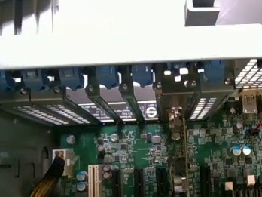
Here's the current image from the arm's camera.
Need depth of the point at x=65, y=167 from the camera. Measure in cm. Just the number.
26.1
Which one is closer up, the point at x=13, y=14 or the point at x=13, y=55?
point at x=13, y=55
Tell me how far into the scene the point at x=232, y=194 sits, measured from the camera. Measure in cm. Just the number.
23.3
